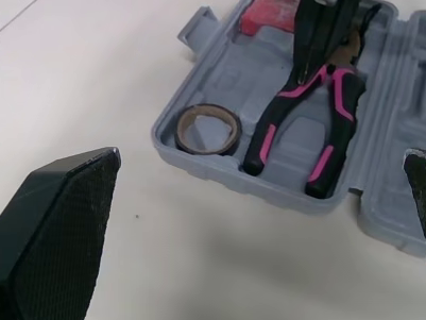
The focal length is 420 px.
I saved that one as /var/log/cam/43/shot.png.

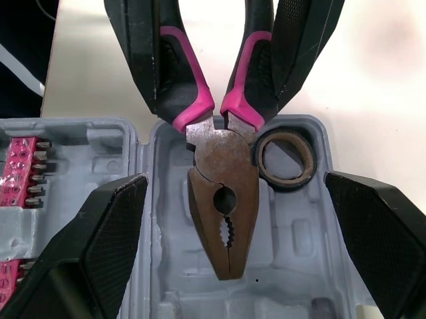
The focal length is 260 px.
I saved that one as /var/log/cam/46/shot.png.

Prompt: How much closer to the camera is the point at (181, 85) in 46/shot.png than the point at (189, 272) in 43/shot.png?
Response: 127 millimeters

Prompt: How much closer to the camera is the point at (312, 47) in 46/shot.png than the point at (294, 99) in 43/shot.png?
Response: 184 millimeters

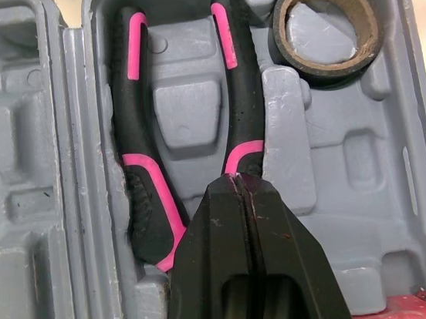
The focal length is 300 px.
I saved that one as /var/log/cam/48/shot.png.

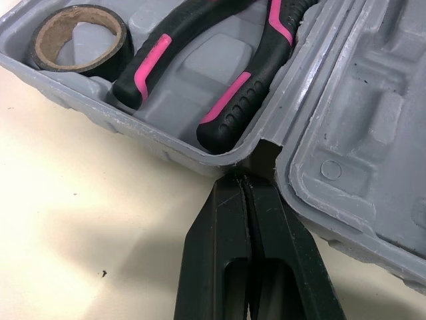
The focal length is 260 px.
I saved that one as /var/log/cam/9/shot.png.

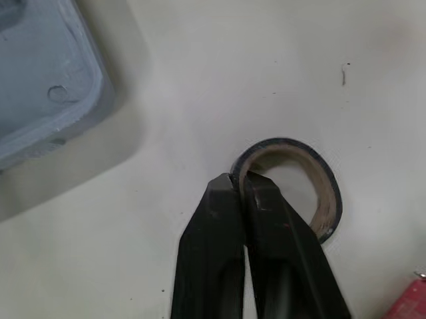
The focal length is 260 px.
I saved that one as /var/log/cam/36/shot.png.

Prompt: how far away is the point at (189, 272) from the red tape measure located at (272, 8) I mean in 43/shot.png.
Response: 210 millimeters

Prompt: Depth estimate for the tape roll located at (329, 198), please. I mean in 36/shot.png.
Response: 98 millimeters

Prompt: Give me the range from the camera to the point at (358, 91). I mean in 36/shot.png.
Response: 107 millimeters

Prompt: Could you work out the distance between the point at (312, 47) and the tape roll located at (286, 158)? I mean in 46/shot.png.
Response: 103 millimeters

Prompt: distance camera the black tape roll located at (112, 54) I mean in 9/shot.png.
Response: 104 millimeters

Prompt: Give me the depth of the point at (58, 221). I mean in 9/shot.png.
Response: 98 millimeters

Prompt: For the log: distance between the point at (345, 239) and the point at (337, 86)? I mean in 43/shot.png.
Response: 100 millimeters

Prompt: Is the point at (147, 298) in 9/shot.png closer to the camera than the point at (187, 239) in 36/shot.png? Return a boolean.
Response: false

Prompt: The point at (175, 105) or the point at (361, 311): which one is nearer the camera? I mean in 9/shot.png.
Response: the point at (361, 311)

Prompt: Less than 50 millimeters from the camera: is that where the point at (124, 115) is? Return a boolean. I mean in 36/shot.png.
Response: false

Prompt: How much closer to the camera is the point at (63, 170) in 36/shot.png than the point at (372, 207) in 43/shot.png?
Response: 123 millimeters

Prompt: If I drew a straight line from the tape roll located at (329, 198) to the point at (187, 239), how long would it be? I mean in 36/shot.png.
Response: 61 millimeters

